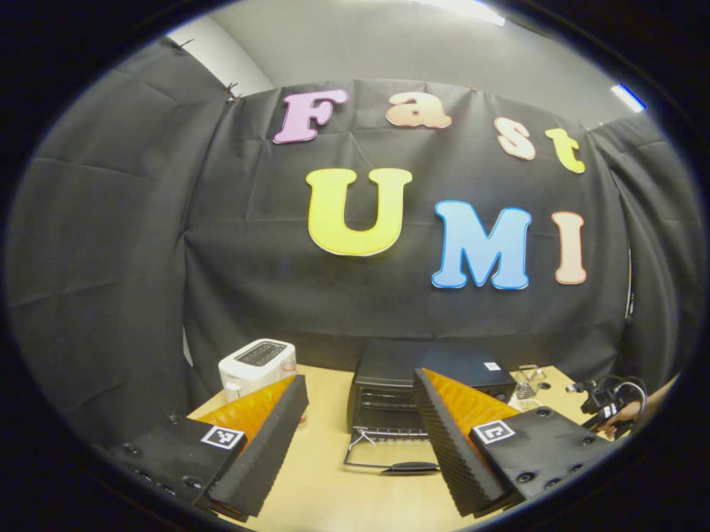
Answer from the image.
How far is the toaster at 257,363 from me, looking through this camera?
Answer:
48cm
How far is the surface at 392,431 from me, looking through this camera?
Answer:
38cm
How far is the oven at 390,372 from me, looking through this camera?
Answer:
42cm
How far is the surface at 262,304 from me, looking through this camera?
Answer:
76cm
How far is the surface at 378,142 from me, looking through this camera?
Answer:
74cm
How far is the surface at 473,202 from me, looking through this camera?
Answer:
69cm
